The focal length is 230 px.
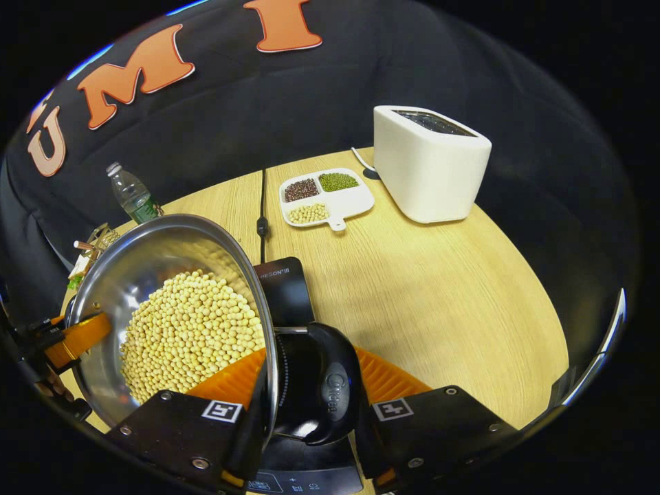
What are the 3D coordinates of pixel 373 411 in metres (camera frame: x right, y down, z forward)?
(0.018, 0.065, 0.059)

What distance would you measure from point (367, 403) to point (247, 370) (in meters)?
0.06

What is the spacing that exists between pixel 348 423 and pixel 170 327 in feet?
0.63

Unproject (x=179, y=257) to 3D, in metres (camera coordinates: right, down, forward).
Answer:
(-0.156, 0.008, 0.198)

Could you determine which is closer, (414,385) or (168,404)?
(168,404)

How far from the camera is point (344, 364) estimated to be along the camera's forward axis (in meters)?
0.10

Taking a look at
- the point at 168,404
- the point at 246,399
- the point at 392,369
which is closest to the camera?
the point at 168,404

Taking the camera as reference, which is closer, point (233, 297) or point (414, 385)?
point (414, 385)

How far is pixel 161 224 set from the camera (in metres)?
0.17

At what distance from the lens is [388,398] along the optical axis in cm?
7.2

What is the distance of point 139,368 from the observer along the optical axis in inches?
5.34

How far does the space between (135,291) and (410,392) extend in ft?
0.97

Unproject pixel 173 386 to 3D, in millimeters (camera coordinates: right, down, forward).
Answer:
(-135, 138, 125)

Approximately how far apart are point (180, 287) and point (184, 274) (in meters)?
0.02

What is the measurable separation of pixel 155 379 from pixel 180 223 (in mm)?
175

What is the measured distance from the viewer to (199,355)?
14.9 centimetres

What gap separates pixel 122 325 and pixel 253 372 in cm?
23.1

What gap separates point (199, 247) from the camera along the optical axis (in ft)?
0.59

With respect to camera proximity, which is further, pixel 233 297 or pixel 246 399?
pixel 233 297

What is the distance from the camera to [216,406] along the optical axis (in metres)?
0.05

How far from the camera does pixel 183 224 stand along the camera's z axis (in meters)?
0.16

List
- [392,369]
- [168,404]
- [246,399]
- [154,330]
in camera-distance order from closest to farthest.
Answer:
[168,404]
[246,399]
[392,369]
[154,330]

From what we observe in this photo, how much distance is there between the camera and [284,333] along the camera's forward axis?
0.420 ft
